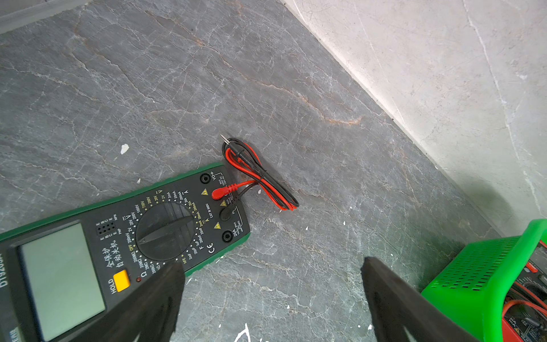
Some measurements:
In camera coordinates, pixel (393, 133) has a depth of 344mm.
By my estimate, pixel (82, 220) is 146mm from the camera.
The distance of pixel (82, 220) from pixel (282, 105) is about 236mm.
From where the picture was taken, pixel (264, 146) is about 246mm away.
From where the picture was taken, pixel (50, 145) is about 172mm away.
Comparing how far pixel (124, 105) and pixel (282, 105) are from the camera, the nearer is pixel (124, 105).
The estimated distance from pixel (124, 105) to pixel (393, 133) is 400mm.
The scene depth at pixel (263, 296) is 198mm.
